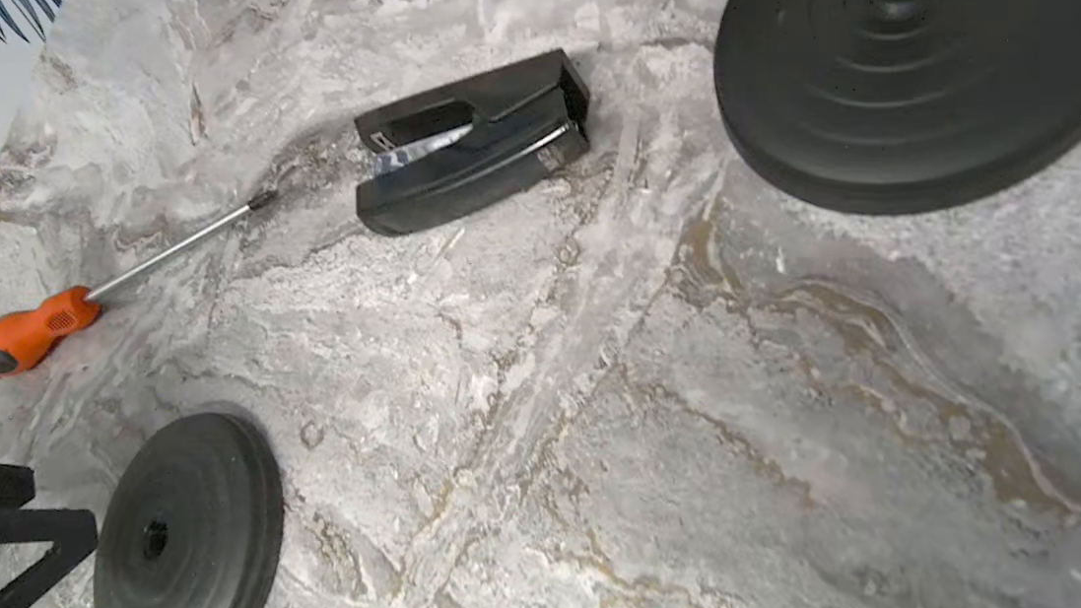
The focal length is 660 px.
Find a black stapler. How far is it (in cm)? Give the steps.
Pixel: (518, 108)
Edges: (450, 84), (490, 203)
Apparent span = sqrt((490 - 450)^2 + (203 - 84)^2) = 126 px
Real span: about 4.8 cm
Distance from the camera = focal length * real span / apparent span = 660 * 4.8 / 126 = 25.1 cm
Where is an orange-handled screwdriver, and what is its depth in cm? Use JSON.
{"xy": [6, 350], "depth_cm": 41.3}
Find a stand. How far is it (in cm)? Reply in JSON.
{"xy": [932, 30], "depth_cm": 19.4}
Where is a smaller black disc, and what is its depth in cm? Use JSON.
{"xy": [196, 510], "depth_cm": 29.0}
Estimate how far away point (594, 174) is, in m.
0.260
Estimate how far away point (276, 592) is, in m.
0.277
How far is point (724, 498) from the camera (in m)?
0.200
